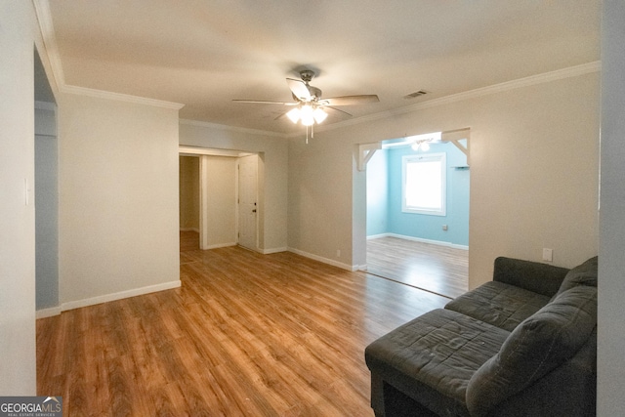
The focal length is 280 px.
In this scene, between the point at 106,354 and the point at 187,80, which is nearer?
the point at 106,354

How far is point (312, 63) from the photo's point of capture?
256 cm

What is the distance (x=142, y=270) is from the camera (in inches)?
145

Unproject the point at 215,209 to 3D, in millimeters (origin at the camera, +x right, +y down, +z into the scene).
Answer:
(-2260, 23, 6574)

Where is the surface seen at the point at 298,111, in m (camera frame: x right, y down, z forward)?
(-0.14, -0.96, 2.81)

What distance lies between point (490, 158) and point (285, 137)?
389 cm

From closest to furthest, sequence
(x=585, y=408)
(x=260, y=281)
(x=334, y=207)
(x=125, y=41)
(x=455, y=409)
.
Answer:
1. (x=585, y=408)
2. (x=455, y=409)
3. (x=125, y=41)
4. (x=260, y=281)
5. (x=334, y=207)

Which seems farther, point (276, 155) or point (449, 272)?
point (276, 155)

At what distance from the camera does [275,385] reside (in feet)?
6.54

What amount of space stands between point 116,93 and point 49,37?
135 centimetres

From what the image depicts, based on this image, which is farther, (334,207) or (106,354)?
(334,207)

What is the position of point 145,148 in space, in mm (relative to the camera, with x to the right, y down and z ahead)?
(-2148, -768, 3646)

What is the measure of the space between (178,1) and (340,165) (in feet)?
11.4

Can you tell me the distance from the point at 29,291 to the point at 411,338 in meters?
2.13

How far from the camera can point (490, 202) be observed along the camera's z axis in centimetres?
318

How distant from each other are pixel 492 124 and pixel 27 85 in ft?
12.6

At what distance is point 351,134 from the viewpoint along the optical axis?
4672mm

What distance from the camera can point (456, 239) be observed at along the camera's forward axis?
659cm

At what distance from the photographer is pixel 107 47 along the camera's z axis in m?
2.27

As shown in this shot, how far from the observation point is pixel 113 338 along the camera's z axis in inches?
103

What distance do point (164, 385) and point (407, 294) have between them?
2852 millimetres

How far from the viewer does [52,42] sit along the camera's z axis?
85.4 inches

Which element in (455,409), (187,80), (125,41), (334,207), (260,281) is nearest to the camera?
(455,409)
